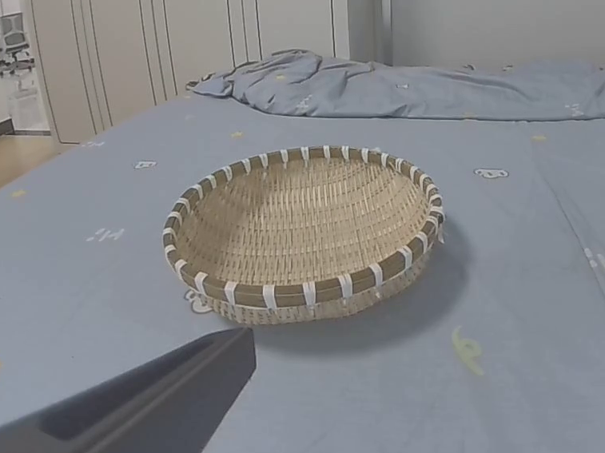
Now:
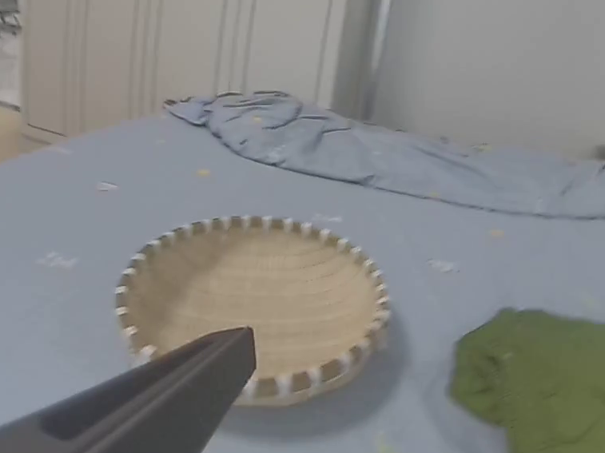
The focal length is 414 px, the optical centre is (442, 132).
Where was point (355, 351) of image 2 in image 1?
[414, 245]
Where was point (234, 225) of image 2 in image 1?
[274, 161]
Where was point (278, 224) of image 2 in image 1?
[317, 153]
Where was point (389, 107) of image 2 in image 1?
[409, 46]
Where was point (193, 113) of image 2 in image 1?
[217, 87]
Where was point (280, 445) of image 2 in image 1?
[353, 358]
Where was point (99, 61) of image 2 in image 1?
[115, 64]
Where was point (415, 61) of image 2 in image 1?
[425, 0]
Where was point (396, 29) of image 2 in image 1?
out of view
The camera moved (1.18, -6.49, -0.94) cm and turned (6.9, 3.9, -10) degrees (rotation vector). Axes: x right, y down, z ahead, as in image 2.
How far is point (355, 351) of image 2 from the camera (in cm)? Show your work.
Match in image 1: (414, 245)
Lens distortion: too large to triangulate
Depth ≈ 32.9 cm
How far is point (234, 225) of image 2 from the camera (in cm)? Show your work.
Match in image 1: (274, 161)
Lens distortion: too large to triangulate
Depth ≈ 48.5 cm
